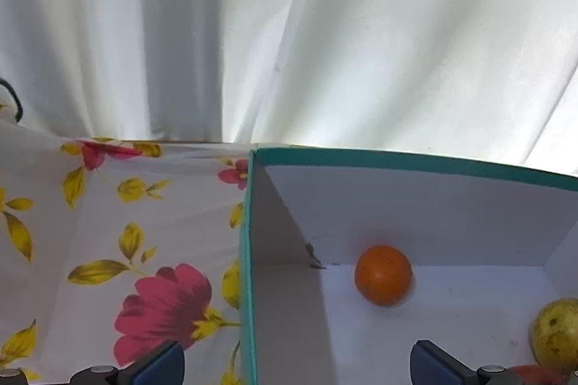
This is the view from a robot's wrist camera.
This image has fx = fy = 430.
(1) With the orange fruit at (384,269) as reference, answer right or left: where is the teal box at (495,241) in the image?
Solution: Right
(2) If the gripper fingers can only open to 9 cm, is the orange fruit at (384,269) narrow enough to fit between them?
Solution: Yes
